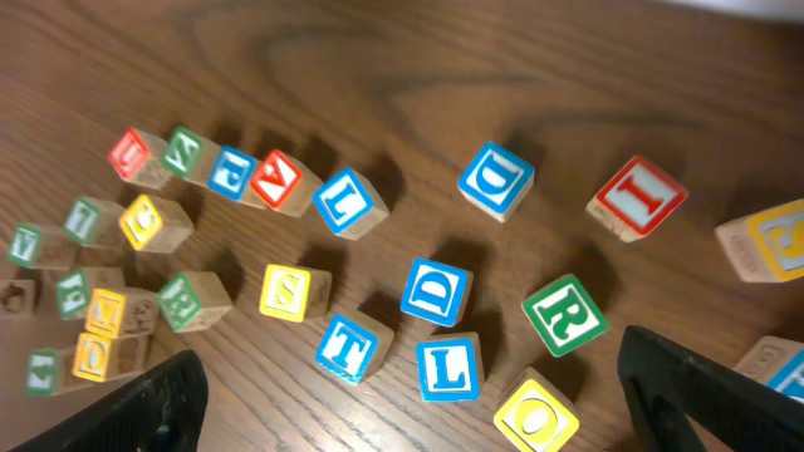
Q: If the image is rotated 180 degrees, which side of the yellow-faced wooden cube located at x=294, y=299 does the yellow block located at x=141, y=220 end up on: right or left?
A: right
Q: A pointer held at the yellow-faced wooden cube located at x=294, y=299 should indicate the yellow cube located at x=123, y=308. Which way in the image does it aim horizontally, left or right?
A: left
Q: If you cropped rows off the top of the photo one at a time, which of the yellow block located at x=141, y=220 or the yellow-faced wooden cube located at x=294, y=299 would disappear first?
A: the yellow block
